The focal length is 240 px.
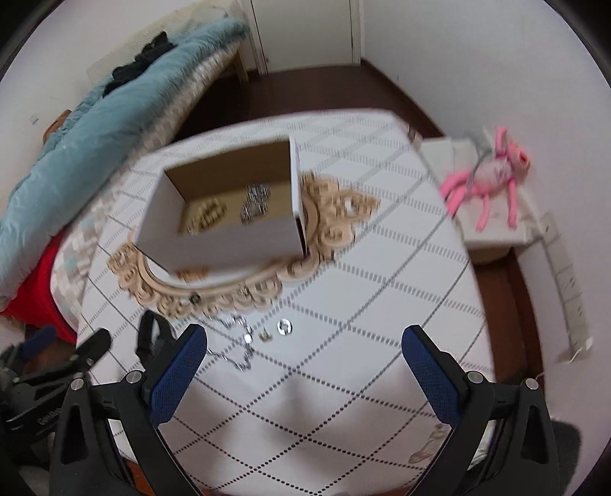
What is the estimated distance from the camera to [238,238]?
0.684 ft

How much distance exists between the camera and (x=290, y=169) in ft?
0.93

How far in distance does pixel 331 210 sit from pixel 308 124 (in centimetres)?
20.3

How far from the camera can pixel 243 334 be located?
0.712ft

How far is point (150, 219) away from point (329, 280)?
0.21 meters

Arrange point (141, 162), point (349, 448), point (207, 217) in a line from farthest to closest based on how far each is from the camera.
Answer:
point (141, 162) > point (207, 217) > point (349, 448)

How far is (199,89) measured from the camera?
69.3cm

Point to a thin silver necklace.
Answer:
(248, 339)

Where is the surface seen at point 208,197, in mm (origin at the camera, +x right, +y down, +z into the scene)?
(-134, -88, 305)

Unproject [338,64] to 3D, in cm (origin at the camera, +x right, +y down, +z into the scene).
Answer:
(31.3, -176.2, 156.6)

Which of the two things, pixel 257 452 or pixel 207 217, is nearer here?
pixel 257 452

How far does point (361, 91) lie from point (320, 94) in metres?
0.28

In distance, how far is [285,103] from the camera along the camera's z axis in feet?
4.08

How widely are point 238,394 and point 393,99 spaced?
1684 millimetres

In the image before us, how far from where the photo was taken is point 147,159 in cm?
39.8

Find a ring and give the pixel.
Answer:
[284,327]

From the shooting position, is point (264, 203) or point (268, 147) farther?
point (264, 203)

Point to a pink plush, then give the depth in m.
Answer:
[492,176], 0.497 m

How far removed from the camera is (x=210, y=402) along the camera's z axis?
0.613 feet

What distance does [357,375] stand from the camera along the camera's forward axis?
18.9cm
